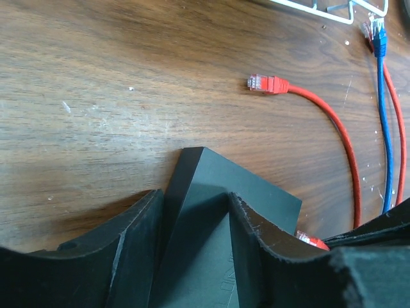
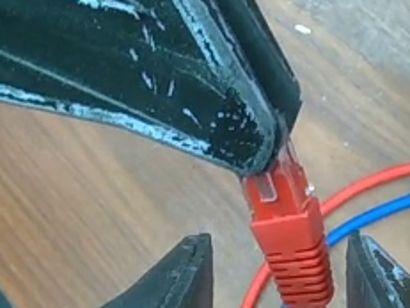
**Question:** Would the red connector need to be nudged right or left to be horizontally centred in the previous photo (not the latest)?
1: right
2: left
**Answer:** 2

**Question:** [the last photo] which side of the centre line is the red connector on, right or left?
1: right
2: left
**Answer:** 1

